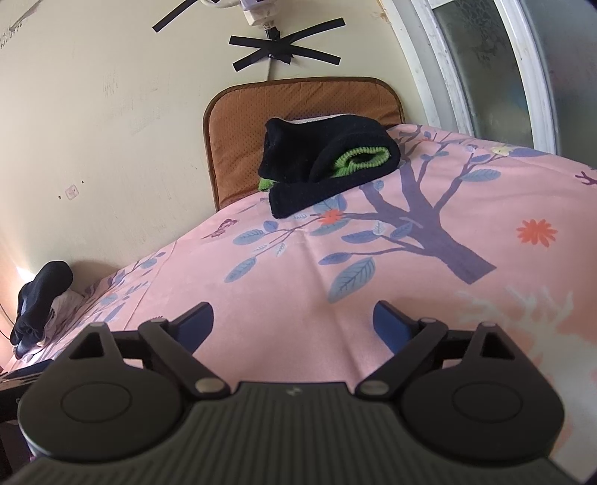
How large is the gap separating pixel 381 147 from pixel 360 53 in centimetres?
28.8

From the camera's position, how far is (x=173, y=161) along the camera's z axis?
17.85 inches

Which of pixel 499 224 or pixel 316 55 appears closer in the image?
pixel 499 224

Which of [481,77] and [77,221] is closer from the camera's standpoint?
[481,77]

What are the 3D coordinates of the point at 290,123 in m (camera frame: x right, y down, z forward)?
(-0.007, -0.173, 0.384)

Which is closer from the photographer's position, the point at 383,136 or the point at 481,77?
the point at 383,136

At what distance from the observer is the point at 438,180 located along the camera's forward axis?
0.804ft

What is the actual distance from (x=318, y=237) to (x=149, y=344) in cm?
20.1

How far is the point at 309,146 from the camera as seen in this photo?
34.2 cm

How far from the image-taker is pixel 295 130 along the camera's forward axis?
0.359m

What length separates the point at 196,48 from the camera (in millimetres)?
380

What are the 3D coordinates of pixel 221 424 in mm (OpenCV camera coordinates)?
(-14, 36, 44)

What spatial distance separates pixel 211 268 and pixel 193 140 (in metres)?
0.267

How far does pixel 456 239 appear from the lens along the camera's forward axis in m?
0.168

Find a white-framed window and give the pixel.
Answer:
(485, 67)

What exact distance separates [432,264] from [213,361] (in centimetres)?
15.9

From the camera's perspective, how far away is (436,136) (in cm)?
35.0

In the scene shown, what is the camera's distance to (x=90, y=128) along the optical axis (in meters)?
0.392
